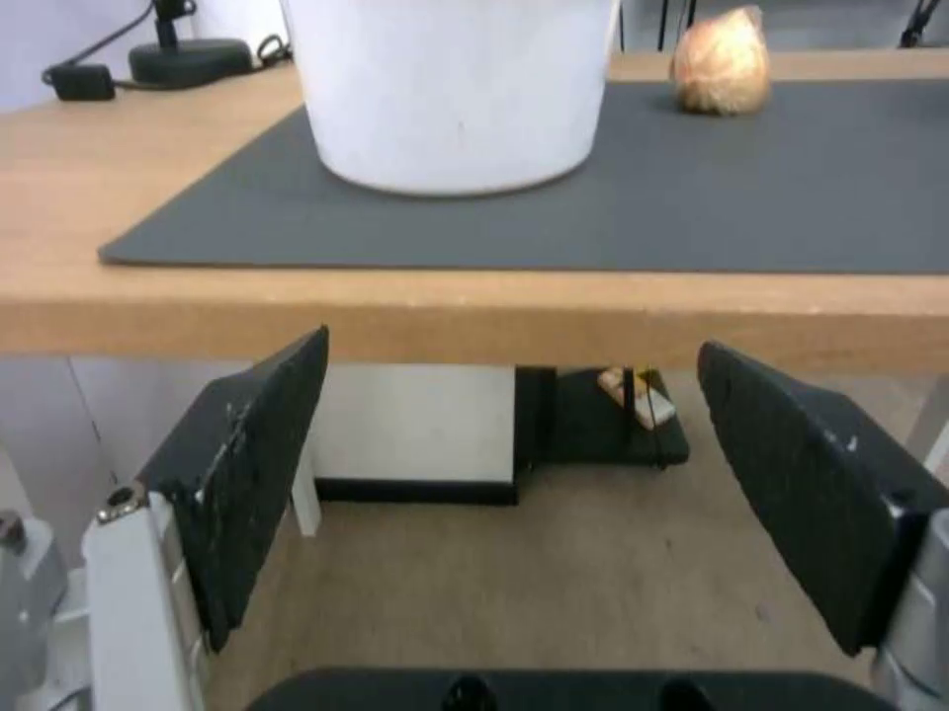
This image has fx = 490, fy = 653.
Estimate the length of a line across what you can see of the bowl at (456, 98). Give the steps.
True size ≈ 18.2 cm
Edges: (304, 98), (602, 98)
Apparent size = 602 - 304 = 298 px
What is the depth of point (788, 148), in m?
0.361
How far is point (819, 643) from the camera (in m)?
0.925
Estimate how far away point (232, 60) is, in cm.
62.5
